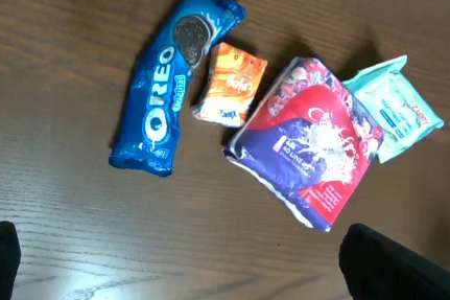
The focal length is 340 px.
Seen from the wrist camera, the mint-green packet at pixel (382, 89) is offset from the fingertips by twenty-one centimetres to the right.
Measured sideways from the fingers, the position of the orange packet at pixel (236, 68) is five centimetres to the right.
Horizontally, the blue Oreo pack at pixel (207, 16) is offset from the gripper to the right.
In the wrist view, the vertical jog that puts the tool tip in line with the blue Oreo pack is two centimetres up.
